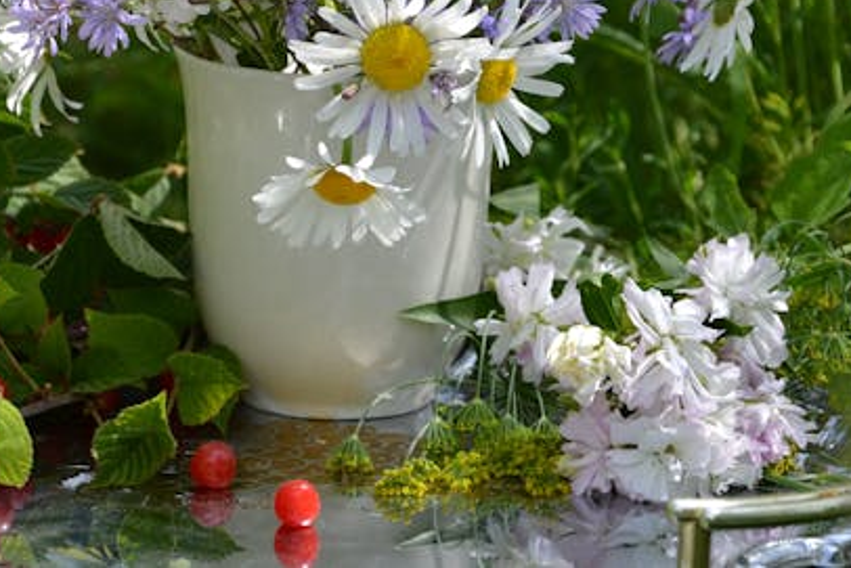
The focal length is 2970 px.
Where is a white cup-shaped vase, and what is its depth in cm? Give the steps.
Pixel: (319, 288)
Opposite edges: (177, 53), (420, 405)
Apparent size = √((420 − 177)² + (405 − 53)²) = 428 px
True size ≈ 11.9 cm
Distance from the camera = focal length × true size ÷ apparent size = 2970 × 11.9 ÷ 428 = 82.6 cm
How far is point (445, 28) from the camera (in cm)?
76.4
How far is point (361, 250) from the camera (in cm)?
81.8
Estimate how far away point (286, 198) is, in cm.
78.3
